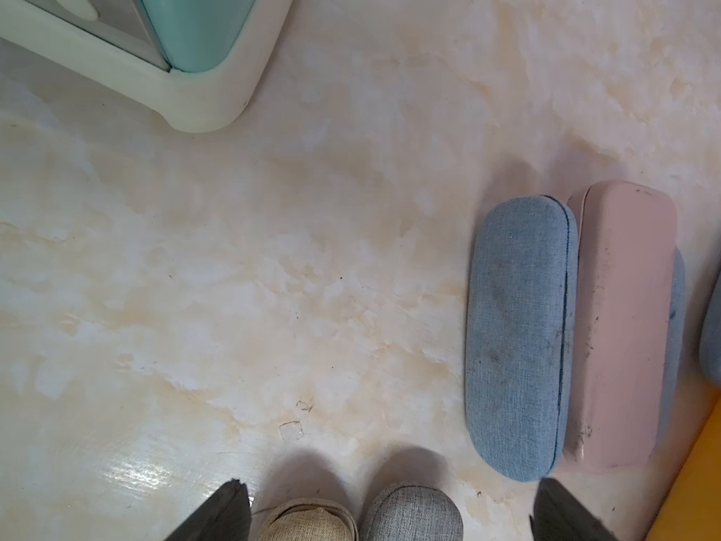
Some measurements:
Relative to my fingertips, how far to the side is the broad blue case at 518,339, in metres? 0.07m to the right, roughly.
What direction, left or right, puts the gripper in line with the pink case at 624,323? Right for the pink case at 624,323.
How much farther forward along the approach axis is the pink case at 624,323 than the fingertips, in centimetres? It's 11cm.
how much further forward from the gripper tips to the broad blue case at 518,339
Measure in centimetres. Still 11cm.
